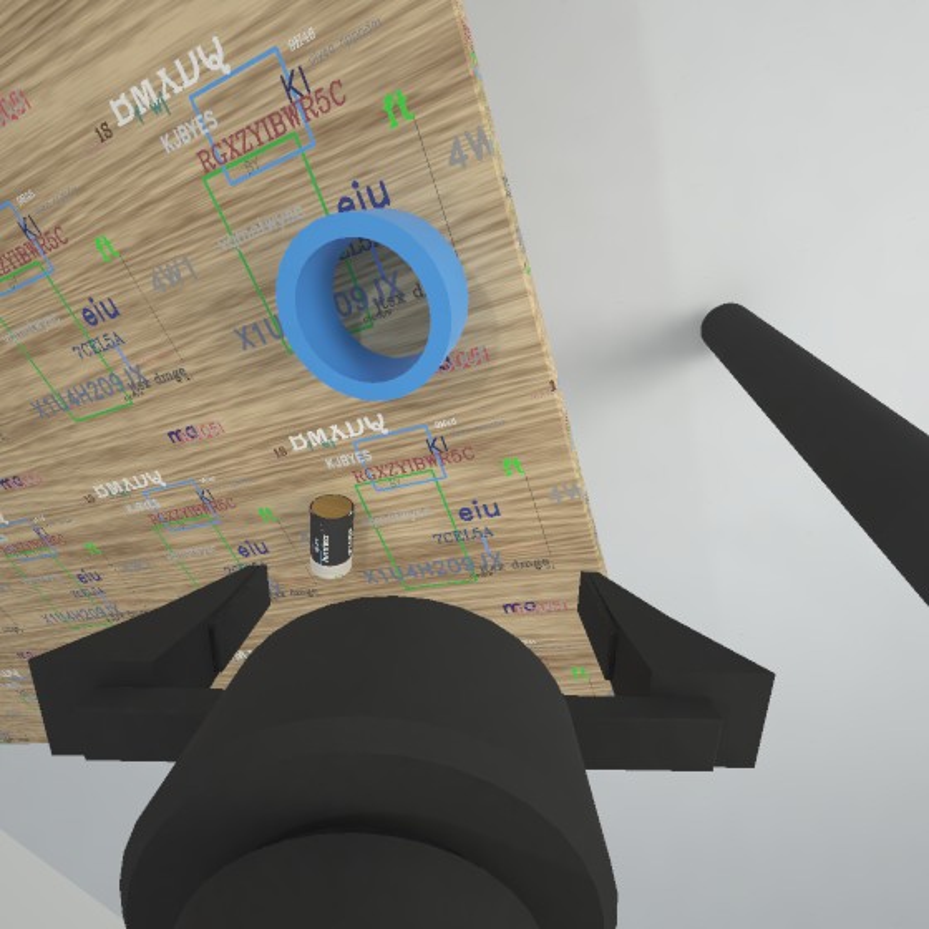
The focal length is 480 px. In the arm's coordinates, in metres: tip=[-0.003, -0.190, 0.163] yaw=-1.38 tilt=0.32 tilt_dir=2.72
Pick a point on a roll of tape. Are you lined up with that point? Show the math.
Roll of tape: at (324, 322)
Spot straight below the gripper: (507, 363)
Error right in the picture ~ -0.112 m
Error up in the picture ~ 0.023 m
Picture right, in the arm's axes = (cos(yaw), sin(yaw)) = (cos(-1.38), sin(-1.38)) = (0.190, -0.982)
Picture up, in the arm's axes = (-sin(yaw), cos(yaw)) = (0.982, 0.190)
Move = error right * picture right + error up * picture up = -0.112 * (0.190, -0.982) + 0.023 * (0.982, 0.190) = (0.001, 0.114) m
Target = tip + move = (-0.003, -0.190) + (0.001, 0.114) = (-0.002, -0.076) m
Distance to move = sqrt(0.001**2 + 0.114**2) = 0.114 m
Lined up (within 0.02 m)? 0.114 >= 0.02, so no
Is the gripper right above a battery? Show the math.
Battery: at (330, 536)
Spot straight below the gripper: (507, 363)
Error right in the picture ~ -0.122 m
Error up in the picture ~ -0.135 m
Picture right, in the arm's axes = (cos(yaw), sin(yaw)) = (cos(-1.38), sin(-1.38)) = (0.190, -0.982)
Picture up, in the arm's axes = (-sin(yaw), cos(yaw)) = (0.982, 0.190)
Move = error right * picture right + error up * picture up = -0.122 * (0.190, -0.982) + (-0.135) * (0.982, 0.190) = (-0.156, 0.094) m
Target = tip + move = (-0.003, -0.190) + (-0.156, 0.094) = (-0.159, -0.096) m
Distance to move = sqrt((-0.156)**2 + 0.094**2) = 0.182 m
Lined up (within 0.02 m)? 0.182 >= 0.02, so no
